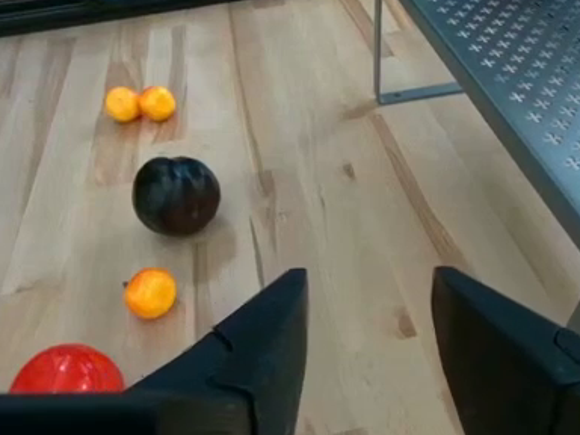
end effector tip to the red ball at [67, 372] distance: 209 millimetres
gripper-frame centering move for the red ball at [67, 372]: 145 millimetres left, 106 millimetres down
